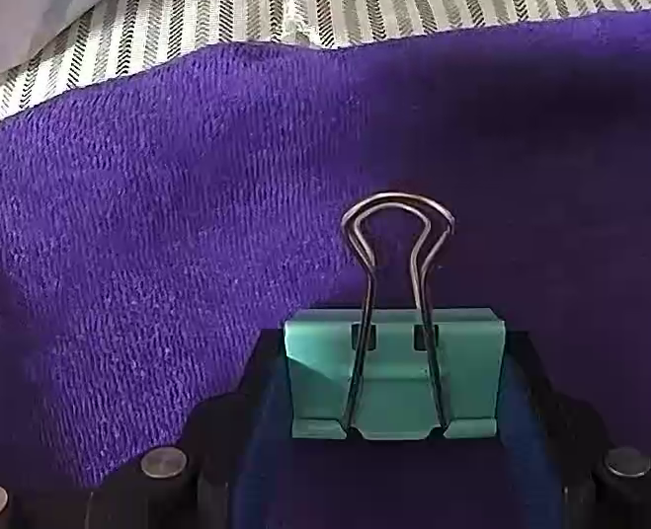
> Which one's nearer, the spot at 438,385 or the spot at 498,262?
the spot at 438,385
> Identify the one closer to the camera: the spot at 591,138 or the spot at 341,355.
the spot at 341,355
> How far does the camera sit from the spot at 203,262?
13.3 cm
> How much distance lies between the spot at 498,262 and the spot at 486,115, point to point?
3.5 cm
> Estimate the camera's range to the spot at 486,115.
13.6 cm
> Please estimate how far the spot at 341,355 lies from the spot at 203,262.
4.0 cm
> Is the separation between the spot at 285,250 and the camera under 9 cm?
no
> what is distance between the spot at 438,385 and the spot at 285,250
4.6 cm
